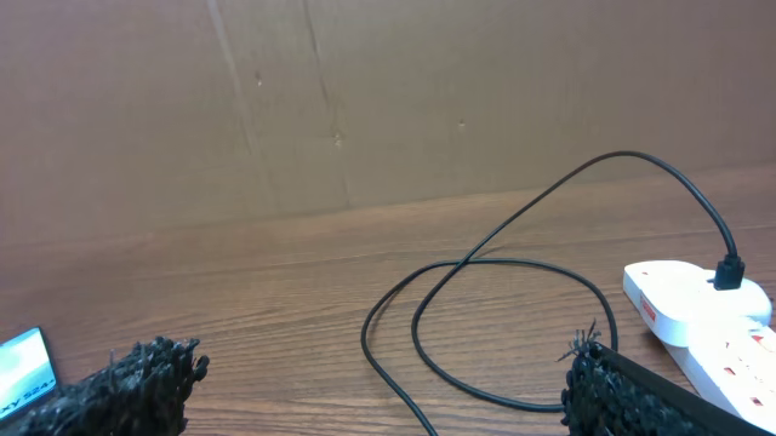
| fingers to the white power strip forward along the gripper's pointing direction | 13.6 centimeters |
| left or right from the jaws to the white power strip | right |
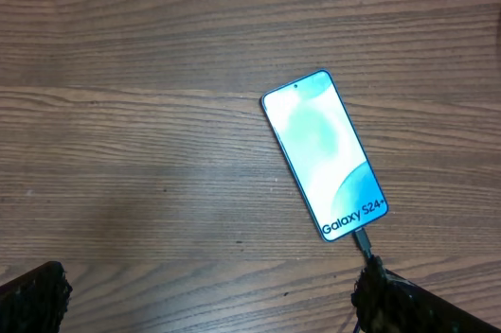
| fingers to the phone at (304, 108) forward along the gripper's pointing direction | 22.3 centimeters |
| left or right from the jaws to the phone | right |
